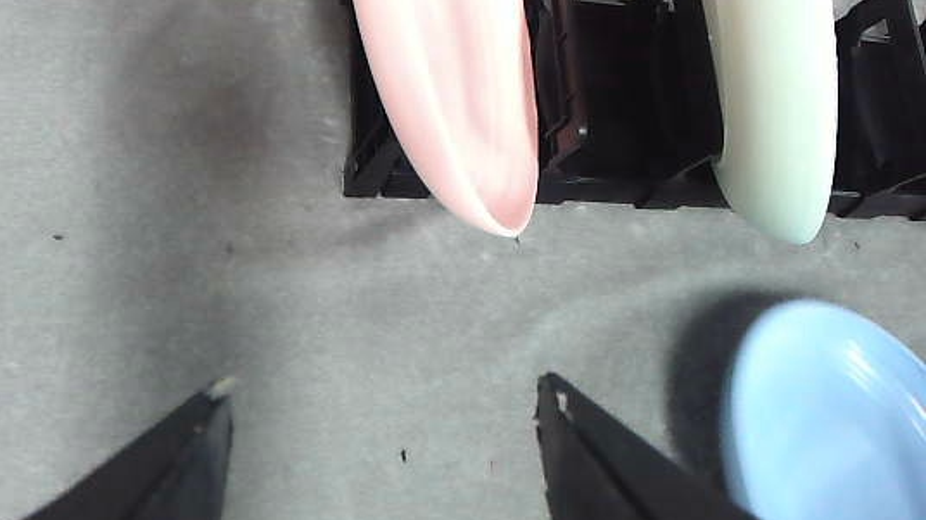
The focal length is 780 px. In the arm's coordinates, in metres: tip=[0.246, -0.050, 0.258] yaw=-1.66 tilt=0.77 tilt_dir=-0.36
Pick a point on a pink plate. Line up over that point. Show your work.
Pink plate: pixel (474, 83)
Spot straight below the gripper: (250, 481)
Offset right in the picture ≈ 0.081 m
Offset up in the picture ≈ 0.164 m
Picture right, in the arm's axes = (cos(yaw), sin(yaw)) = (cos(-1.66), sin(-1.66)) = (-0.089, -0.996)
Picture up, in the arm's axes = (-sin(yaw), cos(yaw)) = (0.996, -0.089)
Move = offset right · picture right + offset up · picture up = 0.081 · (-0.089, -0.996) + 0.164 · (0.996, -0.089) = (0.156, -0.095) m
Target = tip + move = (0.246, -0.050) + (0.156, -0.095) = (0.402, -0.145) m
Length of the move = √(0.156² + (-0.095)²) = 0.183 m
Lined up already (within 0.02 m)? 0.183 ≥ 0.02, so no
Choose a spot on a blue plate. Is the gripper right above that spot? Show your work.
Blue plate: pixel (824, 406)
Spot straight below the gripper: (250, 481)
Offset right in the picture ≈ 0.299 m
Offset up in the picture ≈ 0.041 m
Picture right, in the arm's axes = (cos(yaw), sin(yaw)) = (cos(-1.66), sin(-1.66)) = (-0.089, -0.996)
Picture up, in the arm's axes = (-sin(yaw), cos(yaw)) = (0.996, -0.089)
Move = offset right · picture right + offset up · picture up = 0.299 · (-0.089, -0.996) + 0.041 · (0.996, -0.089) = (0.014, -0.301) m
Target = tip + move = (0.246, -0.050) + (0.014, -0.301) = (0.260, -0.351) m
Length of the move = √(0.014² + (-0.301)²) = 0.301 m
Lined up (within 0.02 m)? 0.301 ≥ 0.02, so no
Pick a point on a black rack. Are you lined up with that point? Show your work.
Black rack: pixel (624, 69)
Spot straight below the gripper: (250, 481)
Offset right in the picture ≈ 0.191 m
Offset up in the picture ≈ 0.218 m
Picture right, in the arm's axes = (cos(yaw), sin(yaw)) = (cos(-1.66), sin(-1.66)) = (-0.089, -0.996)
Picture up, in the arm's axes = (-sin(yaw), cos(yaw)) = (0.996, -0.089)
Move = offset right · picture right + offset up · picture up = 0.191 · (-0.089, -0.996) + 0.218 · (0.996, -0.089) = (0.200, -0.210) m
Target = tip + move = (0.246, -0.050) + (0.200, -0.210) = (0.446, -0.260) m
Length of the move = √(0.200² + (-0.210)²) = 0.290 m
Lined up (within 0.02 m)? 0.290 ≥ 0.02, so no
